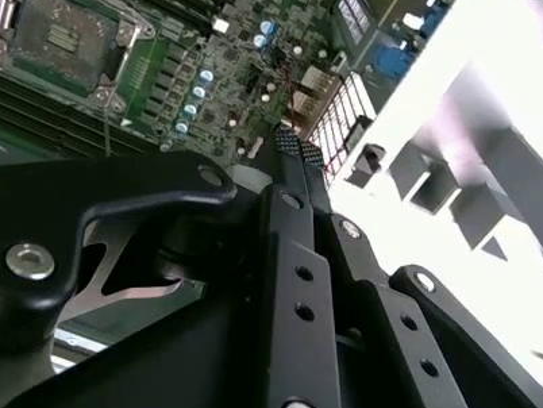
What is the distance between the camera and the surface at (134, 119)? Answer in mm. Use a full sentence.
The range from the camera to the surface at (134, 119) is 364 mm.
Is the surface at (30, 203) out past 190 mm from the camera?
Nope
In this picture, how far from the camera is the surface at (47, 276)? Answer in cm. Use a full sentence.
The camera is separated from the surface at (47, 276) by 7.0 cm.
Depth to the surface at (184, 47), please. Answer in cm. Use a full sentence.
The camera sees the surface at (184, 47) at a depth of 33.6 cm.
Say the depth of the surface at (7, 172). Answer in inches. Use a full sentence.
Seen from the camera, the surface at (7, 172) lies at a depth of 3.3 in.
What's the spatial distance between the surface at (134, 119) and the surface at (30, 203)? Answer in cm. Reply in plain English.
Straight-line distance, the surface at (134, 119) to the surface at (30, 203): 29.4 cm.
